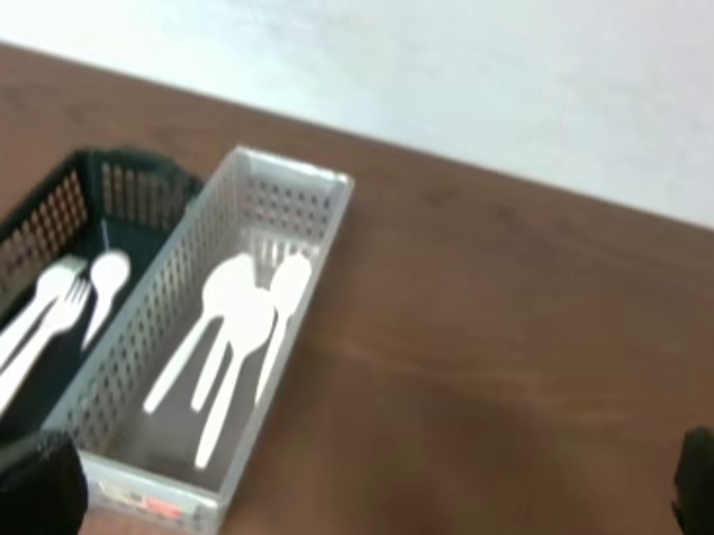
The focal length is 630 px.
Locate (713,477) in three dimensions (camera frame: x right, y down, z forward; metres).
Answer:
(0.048, 0.029, 0.085)

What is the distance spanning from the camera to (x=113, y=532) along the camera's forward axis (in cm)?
44.2

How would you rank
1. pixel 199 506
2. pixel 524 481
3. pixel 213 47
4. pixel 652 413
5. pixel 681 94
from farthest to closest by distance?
1. pixel 213 47
2. pixel 681 94
3. pixel 652 413
4. pixel 524 481
5. pixel 199 506

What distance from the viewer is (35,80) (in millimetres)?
791

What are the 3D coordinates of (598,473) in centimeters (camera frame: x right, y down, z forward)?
(20.3, 17.3, 53.0)

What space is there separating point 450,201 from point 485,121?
0.11 m

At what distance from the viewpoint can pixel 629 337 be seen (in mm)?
647

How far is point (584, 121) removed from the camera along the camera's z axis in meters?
0.74

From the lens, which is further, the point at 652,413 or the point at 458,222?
the point at 458,222

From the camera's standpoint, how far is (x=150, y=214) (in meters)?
0.61

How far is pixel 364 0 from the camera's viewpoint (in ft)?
2.29

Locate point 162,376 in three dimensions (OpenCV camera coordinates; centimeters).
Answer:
(-16.2, 9.0, 53.0)

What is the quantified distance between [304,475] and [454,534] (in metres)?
0.12

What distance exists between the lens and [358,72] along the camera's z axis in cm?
76.1

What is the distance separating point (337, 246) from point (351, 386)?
17.3 cm

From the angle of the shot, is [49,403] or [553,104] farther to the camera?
[553,104]

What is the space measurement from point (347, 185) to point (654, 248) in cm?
40.7

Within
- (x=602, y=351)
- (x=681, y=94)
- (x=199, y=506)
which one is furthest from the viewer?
(x=681, y=94)

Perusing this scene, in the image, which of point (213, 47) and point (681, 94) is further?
point (213, 47)

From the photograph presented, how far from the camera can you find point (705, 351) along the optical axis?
65.1 cm

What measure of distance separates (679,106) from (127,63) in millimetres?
683

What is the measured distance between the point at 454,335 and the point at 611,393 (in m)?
0.16

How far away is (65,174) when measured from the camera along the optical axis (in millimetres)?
559
